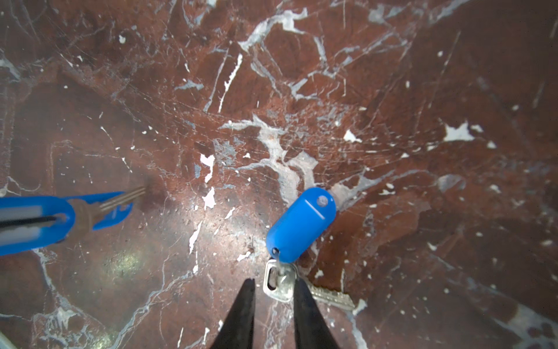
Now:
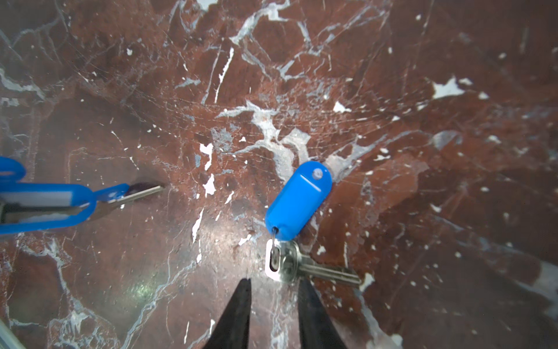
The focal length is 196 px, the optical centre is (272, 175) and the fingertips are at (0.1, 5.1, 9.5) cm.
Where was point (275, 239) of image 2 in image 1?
[274, 259]
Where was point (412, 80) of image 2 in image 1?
[426, 119]
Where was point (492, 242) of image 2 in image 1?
[479, 283]
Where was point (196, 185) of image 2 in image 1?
[195, 196]
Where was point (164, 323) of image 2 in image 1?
[157, 327]
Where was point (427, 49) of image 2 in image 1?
[444, 89]
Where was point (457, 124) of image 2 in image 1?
[462, 170]
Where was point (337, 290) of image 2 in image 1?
[331, 312]
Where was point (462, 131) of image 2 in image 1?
[467, 177]
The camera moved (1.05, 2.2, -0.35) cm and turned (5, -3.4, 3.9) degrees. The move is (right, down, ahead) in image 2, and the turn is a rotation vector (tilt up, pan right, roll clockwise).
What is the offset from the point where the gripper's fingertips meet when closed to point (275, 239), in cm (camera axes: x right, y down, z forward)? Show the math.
Match in image 1: (274, 259)
Lens distortion: small
With the camera's turn undone = (274, 259) rotated by (-5, 3.4, -3.9) degrees = (293, 280)
Parallax in y = 280 - 239 = 41 px
Pixels from centre = 280 - 175 = 105 px
Depth = (focal length · move down - pixels from centre · move ahead) / parallax = (196 · 2.2 - 105 · (-0.35)) / 41 = (431.2 - (-36.75)) / 41 = 467.95 / 41 = 11.4 cm
Right of the camera ≈ 0.1 cm
Down from the camera ≈ 3.4 cm
Offset = (right, down, depth) - fingertips = (0.1, 3.4, 11.4) - (0.1, 5.1, 9.5) = (0.0, -1.7, 1.9) cm
Between the fingers? no
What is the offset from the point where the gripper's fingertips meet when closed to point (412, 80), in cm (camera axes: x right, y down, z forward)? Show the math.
Match in image 1: (426, 119)
Lens distortion: small
With the camera's turn undone = (426, 119) rotated by (-5, 3.4, -3.9) degrees = (438, 124)
Parallax in y = 124 - 80 = 44 px
Pixels from centre = 124 - 175 = -51 px
Depth = (focal length · move down - pixels from centre · move ahead) / parallax = (196 · 2.2 - (-51) · (-0.35)) / 44 = (431.2 - 17.85) / 44 = 413.35 / 44 = 9.4 cm
Right of the camera ≈ 6.7 cm
Down from the camera ≈ -4.2 cm
Offset = (right, down, depth) - fingertips = (6.7, -4.2, 9.4) - (0.1, 5.1, 9.5) = (6.6, -9.3, -0.1) cm
Between the fingers? no
